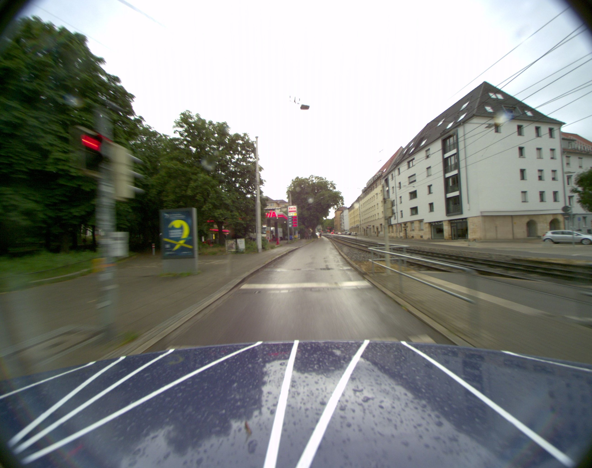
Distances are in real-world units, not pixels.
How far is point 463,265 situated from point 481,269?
1.11 m

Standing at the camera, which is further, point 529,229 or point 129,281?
point 529,229

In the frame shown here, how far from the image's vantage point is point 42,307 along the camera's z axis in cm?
510

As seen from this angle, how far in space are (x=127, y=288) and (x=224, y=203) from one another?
38.7 feet

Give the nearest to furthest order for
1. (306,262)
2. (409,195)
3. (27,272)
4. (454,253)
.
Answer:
(27,272), (306,262), (454,253), (409,195)

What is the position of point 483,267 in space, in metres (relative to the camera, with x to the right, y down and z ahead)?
(8.61, 1.44, 9.63)

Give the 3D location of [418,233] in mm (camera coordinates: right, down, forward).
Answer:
(22872, -577, 39203)

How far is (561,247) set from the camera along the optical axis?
19736 millimetres

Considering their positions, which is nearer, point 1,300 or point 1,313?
point 1,313

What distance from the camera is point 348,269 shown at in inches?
388

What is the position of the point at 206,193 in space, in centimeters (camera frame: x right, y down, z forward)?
(-884, -419, 2021)

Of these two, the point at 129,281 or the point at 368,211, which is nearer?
the point at 129,281

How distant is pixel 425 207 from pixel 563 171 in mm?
18130

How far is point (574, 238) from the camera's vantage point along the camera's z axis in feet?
68.1

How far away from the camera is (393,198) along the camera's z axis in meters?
49.3

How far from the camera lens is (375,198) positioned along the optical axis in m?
64.9

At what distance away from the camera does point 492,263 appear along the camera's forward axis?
11.5 m

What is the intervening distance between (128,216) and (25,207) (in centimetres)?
672

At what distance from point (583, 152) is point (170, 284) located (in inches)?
2254

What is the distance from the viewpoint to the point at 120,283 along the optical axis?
7478 millimetres

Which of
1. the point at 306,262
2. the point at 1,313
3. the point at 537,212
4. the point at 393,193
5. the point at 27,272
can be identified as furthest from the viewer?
the point at 393,193

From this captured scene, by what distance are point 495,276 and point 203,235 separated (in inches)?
1172

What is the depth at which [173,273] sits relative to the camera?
8063 millimetres
